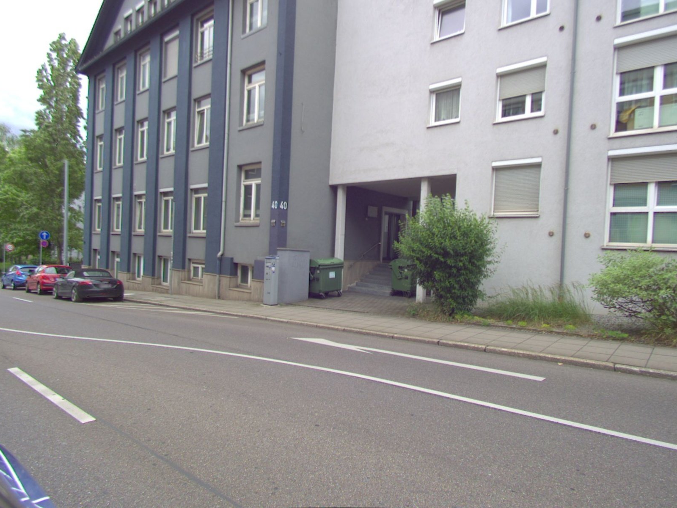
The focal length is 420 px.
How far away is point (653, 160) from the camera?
33.2 ft

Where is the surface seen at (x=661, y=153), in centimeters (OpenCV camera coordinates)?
(770, -233, 1001)

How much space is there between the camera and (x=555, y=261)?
449 inches

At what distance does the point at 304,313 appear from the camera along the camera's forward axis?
12748mm

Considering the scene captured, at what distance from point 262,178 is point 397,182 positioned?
6503mm

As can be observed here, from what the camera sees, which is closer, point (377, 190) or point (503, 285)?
point (503, 285)

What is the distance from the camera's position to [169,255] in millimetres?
20462

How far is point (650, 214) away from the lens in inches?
402

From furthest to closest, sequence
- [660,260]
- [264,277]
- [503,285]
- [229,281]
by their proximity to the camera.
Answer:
[229,281] > [264,277] > [503,285] > [660,260]

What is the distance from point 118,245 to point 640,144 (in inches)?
972

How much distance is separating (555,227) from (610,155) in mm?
2117

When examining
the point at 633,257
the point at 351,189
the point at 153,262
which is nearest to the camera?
the point at 633,257

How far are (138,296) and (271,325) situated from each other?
11.5m

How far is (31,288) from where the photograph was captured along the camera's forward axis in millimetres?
21690

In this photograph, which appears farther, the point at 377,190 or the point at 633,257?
the point at 377,190

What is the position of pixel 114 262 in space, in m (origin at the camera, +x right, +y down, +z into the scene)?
(-13.51, 0.50, 25.48)

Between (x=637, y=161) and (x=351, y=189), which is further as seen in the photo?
(x=351, y=189)

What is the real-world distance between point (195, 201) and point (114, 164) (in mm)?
9384

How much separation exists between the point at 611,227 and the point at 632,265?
2854 mm

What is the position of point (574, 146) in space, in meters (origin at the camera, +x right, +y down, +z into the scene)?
(6.26, -2.76, 11.13)

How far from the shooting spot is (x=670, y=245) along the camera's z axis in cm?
990

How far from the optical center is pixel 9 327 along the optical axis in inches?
384

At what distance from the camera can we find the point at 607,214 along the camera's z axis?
1071 cm
